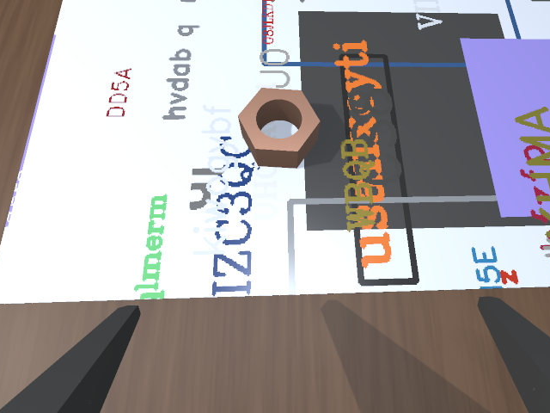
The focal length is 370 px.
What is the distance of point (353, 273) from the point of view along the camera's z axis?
0.617ft

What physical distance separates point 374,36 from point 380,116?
0.06 m

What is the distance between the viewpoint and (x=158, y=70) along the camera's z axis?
23.6 centimetres

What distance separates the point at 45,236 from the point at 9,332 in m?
0.05

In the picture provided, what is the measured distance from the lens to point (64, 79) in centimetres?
23.5

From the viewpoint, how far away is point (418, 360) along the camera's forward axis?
0.17m

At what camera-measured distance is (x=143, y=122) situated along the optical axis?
0.22m

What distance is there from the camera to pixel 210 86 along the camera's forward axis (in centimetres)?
23.1

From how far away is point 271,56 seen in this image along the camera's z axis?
0.779ft

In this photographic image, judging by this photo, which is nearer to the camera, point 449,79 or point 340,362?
point 340,362

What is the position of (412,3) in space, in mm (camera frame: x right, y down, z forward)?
(97, -143, 251)

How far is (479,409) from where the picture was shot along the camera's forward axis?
0.541ft

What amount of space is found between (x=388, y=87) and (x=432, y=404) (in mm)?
180

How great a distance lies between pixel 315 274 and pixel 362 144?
8.2cm

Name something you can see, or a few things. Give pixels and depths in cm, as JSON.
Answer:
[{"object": "nut", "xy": [279, 110], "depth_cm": 21.2}]

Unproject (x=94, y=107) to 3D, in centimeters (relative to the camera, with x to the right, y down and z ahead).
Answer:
(-10.7, -5.9, 22.7)
